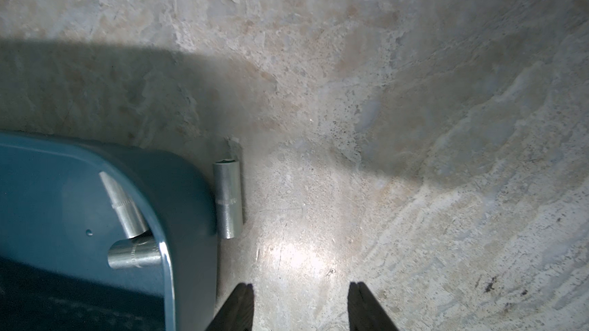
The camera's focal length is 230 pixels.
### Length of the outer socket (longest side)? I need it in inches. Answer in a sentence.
At its longest, the outer socket measures roughly 1.9 in.

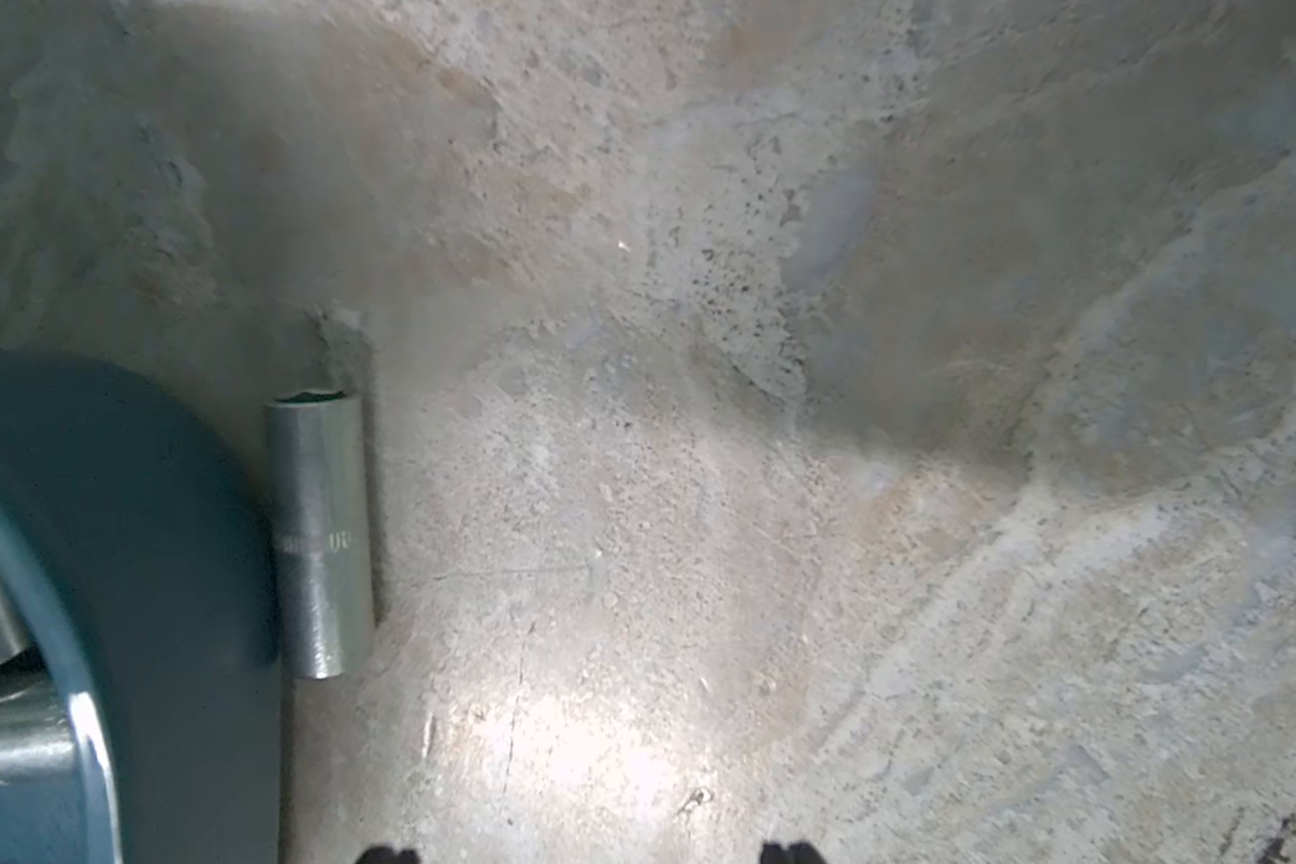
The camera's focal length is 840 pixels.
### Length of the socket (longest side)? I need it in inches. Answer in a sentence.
At its longest, the socket measures roughly 1.9 in.

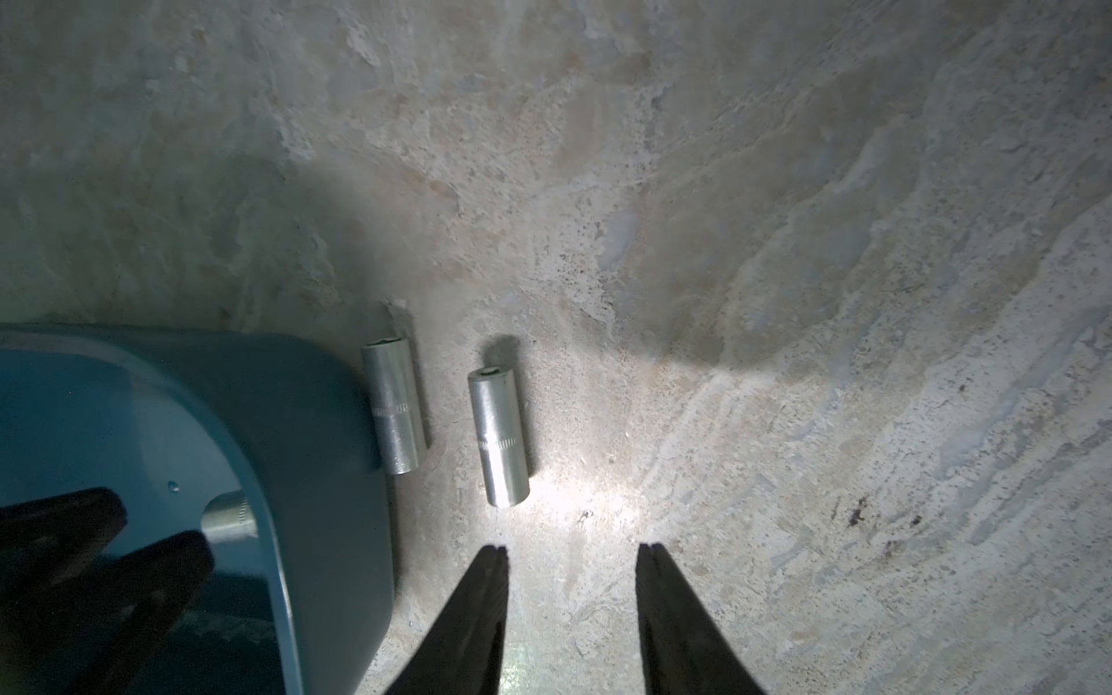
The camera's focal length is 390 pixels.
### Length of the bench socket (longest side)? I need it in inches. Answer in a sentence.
At its longest, the bench socket measures roughly 1.9 in.

